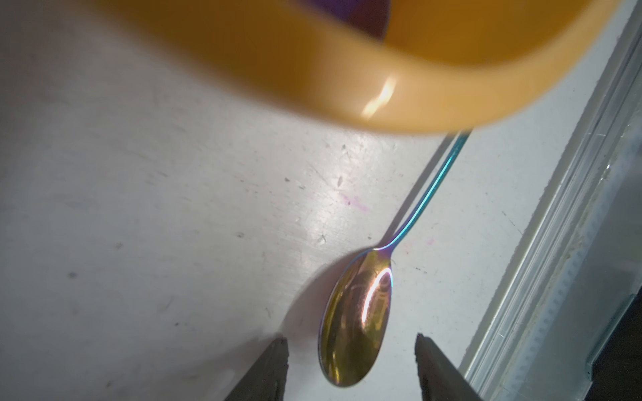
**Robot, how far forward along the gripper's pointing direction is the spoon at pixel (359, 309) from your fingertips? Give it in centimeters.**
Looks like 0.7 centimeters.

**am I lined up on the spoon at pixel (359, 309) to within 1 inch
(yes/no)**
yes

